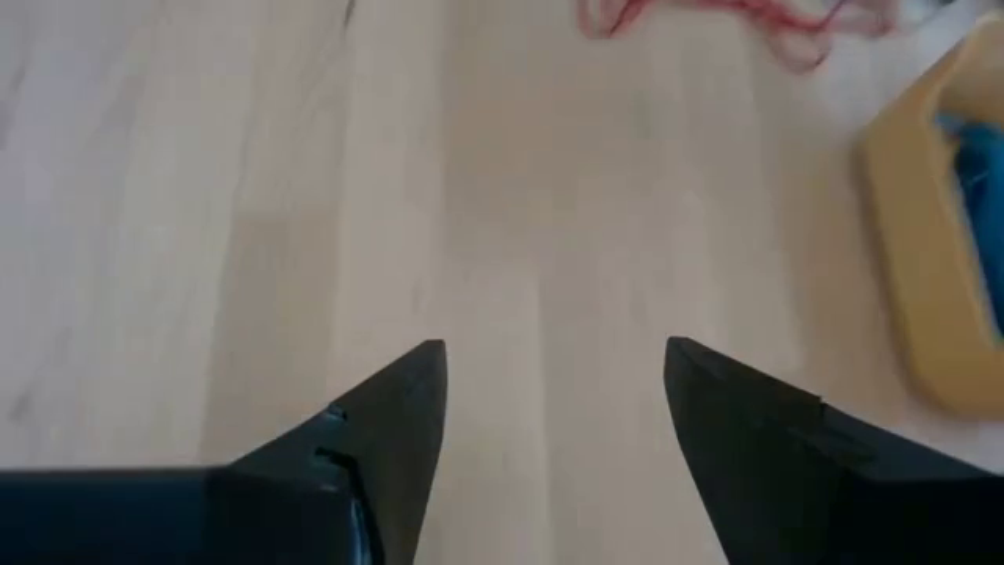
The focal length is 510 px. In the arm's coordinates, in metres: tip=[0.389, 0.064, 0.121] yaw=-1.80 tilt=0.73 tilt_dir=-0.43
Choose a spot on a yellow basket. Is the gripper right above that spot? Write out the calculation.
Yellow basket: at (949, 336)
Where the gripper would land: (476, 415)
Gap right in the image ≈ 0.227 m
Gap up in the image ≈ 0.038 m
Image right, in the arm's axes = (cos(yaw), sin(yaw)) = (cos(-1.80), sin(-1.80)) = (-0.227, -0.974)
Image up, in the arm's axes = (-sin(yaw), cos(yaw)) = (0.974, -0.227)
Move = gap right * image right + gap up * image up = 0.227 * (-0.227, -0.974) + 0.038 * (0.974, -0.227) = (-0.015, -0.230) m
Goal = tip + move = (0.389, 0.064) + (-0.015, -0.230) = (0.374, -0.166) m
Distance to move = sqrt((-0.015)^2 + (-0.230)^2) = 0.230 m
Lined up (within 0.02 m)? 0.230 >= 0.02, so no
